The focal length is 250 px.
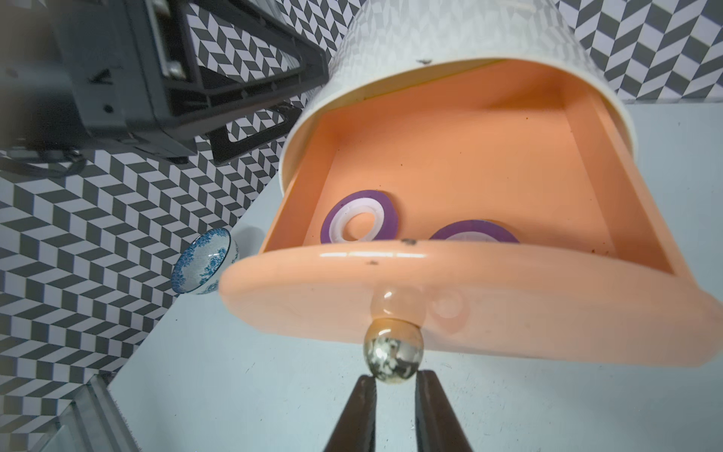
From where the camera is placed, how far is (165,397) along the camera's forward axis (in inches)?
14.68

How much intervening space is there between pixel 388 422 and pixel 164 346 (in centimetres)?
41.0

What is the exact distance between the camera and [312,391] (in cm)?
30.2

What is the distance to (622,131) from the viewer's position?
0.385 ft

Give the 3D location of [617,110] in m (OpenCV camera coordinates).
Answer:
(0.107, -0.052, 0.112)

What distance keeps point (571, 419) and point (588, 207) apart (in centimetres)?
20.1

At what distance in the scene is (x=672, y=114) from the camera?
13.74 inches

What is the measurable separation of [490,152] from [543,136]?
30 millimetres

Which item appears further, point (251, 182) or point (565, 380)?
point (251, 182)

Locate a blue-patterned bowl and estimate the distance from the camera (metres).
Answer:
(205, 261), 0.478 metres

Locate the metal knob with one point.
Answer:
[393,358]

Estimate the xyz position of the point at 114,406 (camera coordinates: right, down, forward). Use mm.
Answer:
(-416, 253, 399)

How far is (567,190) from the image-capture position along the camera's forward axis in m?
0.131

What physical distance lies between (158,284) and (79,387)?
18.7 cm

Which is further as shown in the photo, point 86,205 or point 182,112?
point 86,205

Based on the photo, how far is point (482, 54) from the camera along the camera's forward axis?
104 mm

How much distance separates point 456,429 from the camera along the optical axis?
64 mm

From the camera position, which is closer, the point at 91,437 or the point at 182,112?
the point at 182,112

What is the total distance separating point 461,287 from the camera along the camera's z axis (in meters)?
0.061
